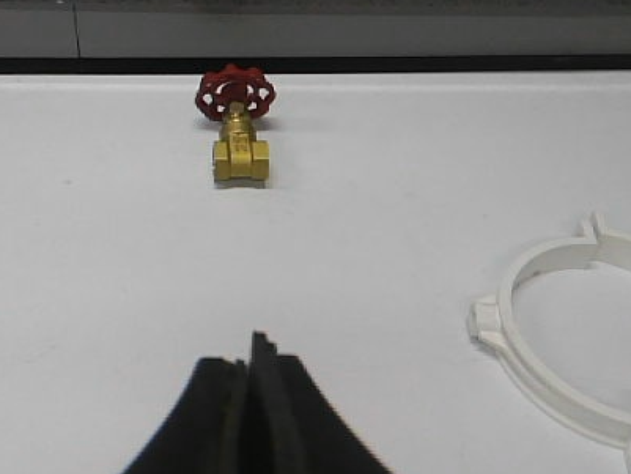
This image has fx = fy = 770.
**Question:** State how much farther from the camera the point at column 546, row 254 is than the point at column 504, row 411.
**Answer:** 6 centimetres.

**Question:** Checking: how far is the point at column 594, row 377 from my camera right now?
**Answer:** 41 centimetres.

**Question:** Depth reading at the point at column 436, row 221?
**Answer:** 47 centimetres.

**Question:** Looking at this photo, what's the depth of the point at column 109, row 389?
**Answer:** 37 centimetres.

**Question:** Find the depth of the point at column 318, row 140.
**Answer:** 52 centimetres.

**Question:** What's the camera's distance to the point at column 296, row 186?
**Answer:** 49 centimetres.

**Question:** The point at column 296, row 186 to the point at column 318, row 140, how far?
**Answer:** 5 centimetres.

